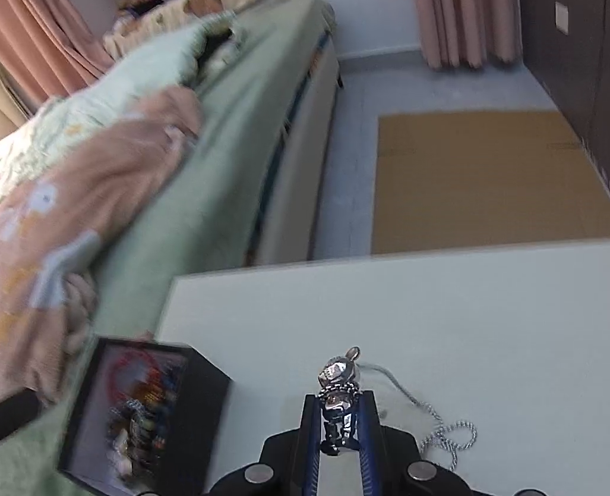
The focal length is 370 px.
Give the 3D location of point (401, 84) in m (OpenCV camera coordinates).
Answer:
(0.392, -0.715, 1.421)

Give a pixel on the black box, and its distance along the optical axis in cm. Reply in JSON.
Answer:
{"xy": [194, 425], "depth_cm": 21.3}

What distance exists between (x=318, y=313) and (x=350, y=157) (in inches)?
37.92

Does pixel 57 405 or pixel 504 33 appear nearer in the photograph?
pixel 57 405

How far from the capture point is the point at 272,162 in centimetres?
69.6

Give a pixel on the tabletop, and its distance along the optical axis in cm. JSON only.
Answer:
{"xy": [515, 330], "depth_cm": 21.5}

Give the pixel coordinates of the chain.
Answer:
[441,428]

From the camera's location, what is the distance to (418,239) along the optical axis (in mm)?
863

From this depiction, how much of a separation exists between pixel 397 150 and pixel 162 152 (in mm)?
791

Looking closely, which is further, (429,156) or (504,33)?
(504,33)

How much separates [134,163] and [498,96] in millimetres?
1277

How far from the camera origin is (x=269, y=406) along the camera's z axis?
24.0 centimetres

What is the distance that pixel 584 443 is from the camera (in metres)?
0.149

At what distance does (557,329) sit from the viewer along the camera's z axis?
0.202m

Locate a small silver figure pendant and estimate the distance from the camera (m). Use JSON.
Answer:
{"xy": [340, 395], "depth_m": 0.112}

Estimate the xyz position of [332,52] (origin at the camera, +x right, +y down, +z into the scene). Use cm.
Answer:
(9.4, -81.3, 135.5)

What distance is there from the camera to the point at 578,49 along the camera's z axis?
76.0 centimetres

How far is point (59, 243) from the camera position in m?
0.395

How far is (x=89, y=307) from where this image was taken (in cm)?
37.6

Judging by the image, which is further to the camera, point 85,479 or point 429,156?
point 429,156

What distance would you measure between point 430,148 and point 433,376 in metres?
0.997
